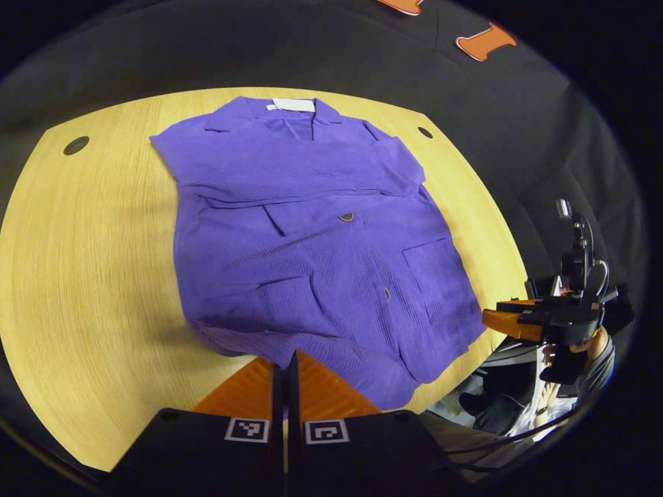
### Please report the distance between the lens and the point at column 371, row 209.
36.4 cm

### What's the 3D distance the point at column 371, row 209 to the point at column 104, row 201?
39.8 cm

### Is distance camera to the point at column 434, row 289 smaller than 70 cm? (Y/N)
Y

